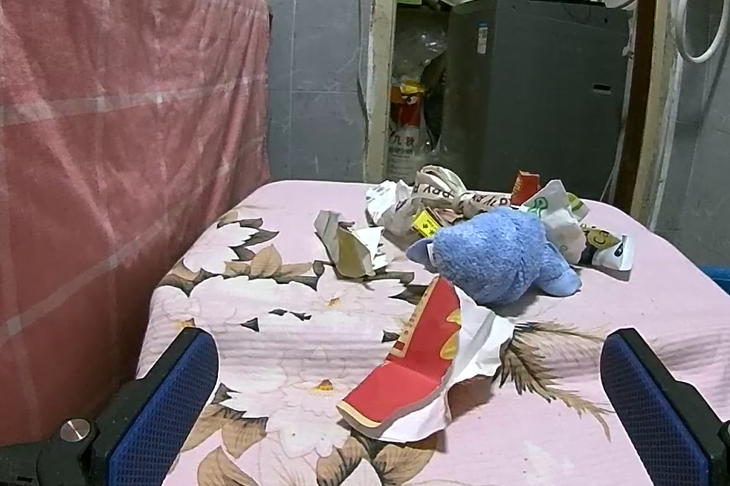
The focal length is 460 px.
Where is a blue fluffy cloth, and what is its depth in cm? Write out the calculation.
Location: (495, 256)
Edges: (486, 212), (499, 304)
Size in the image = sqrt((499 - 486)^2 + (304 - 212)^2) = 93 px
Physical size: about 5.9 cm
Distance = focal length * physical size / size in the image = 460 * 5.9 / 93 = 29.2 cm
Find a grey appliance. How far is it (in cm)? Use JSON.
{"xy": [536, 74], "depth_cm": 132.9}
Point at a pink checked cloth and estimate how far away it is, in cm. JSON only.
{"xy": [36, 97], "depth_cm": 17.6}
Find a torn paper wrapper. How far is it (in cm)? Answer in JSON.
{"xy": [453, 339], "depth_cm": 23.2}
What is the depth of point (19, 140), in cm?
16.5
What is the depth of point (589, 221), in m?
0.485
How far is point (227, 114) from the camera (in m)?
0.560
